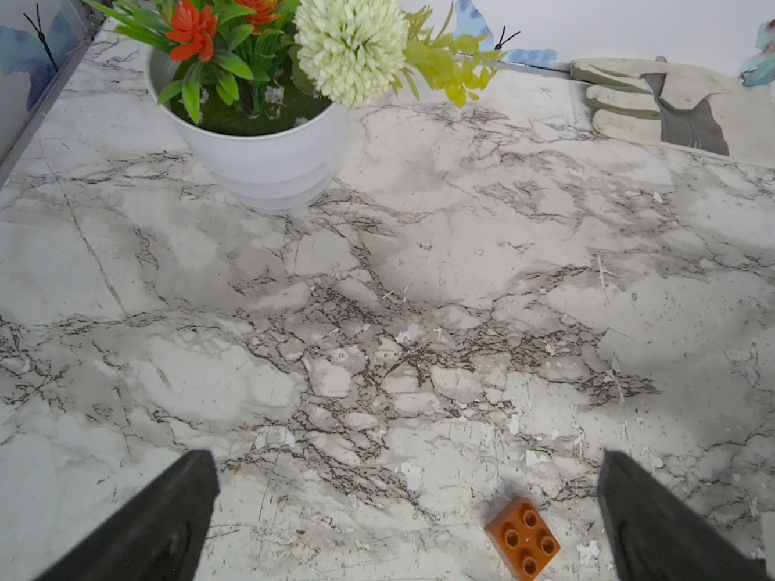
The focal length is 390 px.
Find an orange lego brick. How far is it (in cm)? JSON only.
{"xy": [528, 547], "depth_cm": 23.9}
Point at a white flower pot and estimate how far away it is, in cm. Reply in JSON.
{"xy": [276, 169], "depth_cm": 25.8}
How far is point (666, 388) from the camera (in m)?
0.311
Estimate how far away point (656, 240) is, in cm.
37.0
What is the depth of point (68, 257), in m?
0.301
